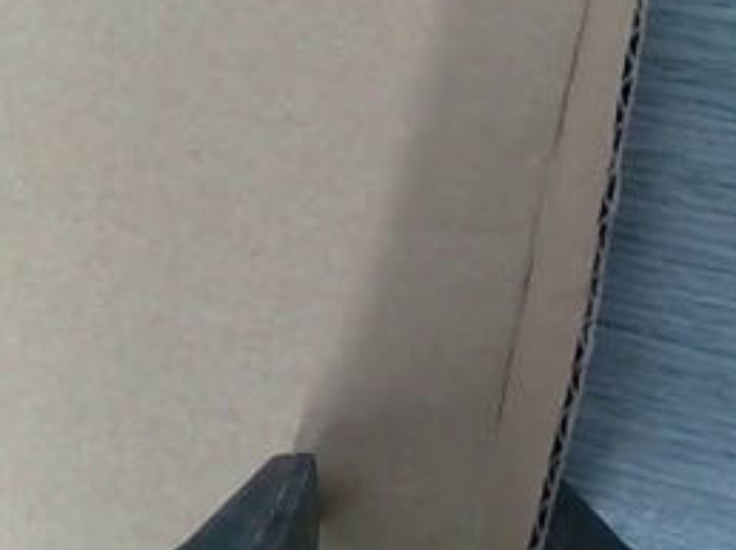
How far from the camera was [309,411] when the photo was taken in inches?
7.26

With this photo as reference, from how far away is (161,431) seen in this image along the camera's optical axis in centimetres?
18.8

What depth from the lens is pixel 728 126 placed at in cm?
16.7

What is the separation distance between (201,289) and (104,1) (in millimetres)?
49

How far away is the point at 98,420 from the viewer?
0.19m

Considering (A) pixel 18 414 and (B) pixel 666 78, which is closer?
(B) pixel 666 78

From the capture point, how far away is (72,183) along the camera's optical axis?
18.8 centimetres

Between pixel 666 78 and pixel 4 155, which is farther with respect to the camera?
pixel 4 155

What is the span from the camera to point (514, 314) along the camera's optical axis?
17.8 cm

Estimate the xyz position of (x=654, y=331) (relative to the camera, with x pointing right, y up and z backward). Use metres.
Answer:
(0.046, -0.009, -0.176)

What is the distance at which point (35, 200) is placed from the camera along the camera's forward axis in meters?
0.19

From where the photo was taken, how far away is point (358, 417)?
0.18 meters

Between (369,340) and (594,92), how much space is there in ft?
0.17

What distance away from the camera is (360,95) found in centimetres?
17.8

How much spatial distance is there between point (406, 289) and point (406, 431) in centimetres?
2.3

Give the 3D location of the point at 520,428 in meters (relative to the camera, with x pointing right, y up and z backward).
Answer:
(0.025, -0.025, -0.180)

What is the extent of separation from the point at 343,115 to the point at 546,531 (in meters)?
0.09

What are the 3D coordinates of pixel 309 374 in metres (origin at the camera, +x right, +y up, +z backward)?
(-0.009, -0.016, -0.184)

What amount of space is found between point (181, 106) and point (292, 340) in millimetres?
42
